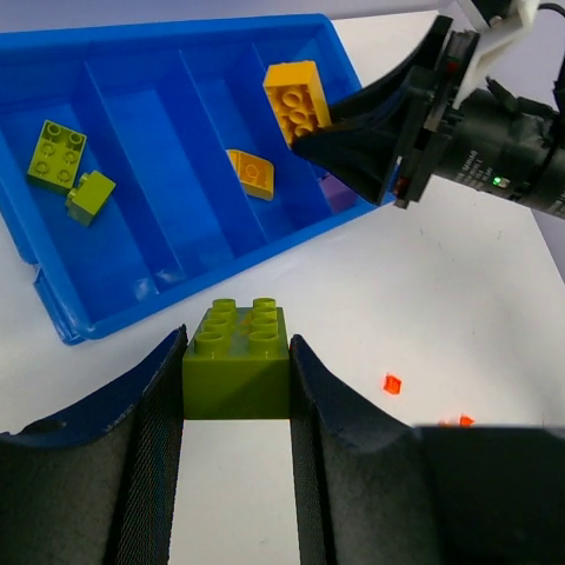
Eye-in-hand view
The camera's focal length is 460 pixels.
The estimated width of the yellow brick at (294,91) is 3.6 cm.
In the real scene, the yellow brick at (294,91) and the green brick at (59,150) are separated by 18.3 cm, point to point.
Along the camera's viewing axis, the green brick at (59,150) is 34.8 cm out.
